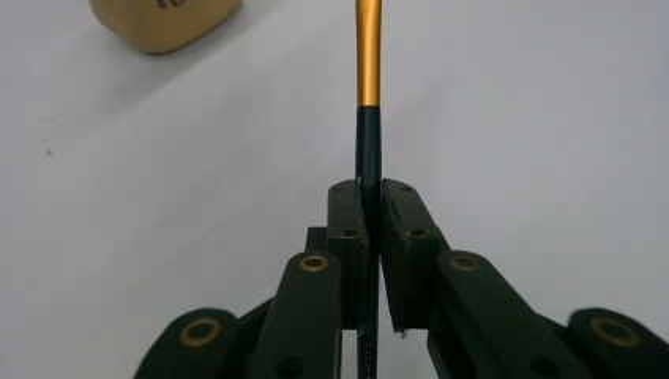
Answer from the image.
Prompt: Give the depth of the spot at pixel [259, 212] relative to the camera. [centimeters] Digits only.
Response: 16.5

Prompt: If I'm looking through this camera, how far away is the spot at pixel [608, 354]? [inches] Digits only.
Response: 2.0

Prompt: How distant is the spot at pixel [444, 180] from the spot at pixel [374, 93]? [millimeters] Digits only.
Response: 92

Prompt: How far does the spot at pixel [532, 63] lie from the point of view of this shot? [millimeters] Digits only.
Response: 195

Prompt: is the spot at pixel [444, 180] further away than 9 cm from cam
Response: Yes.

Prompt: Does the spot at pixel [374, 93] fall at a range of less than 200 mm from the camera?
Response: Yes.

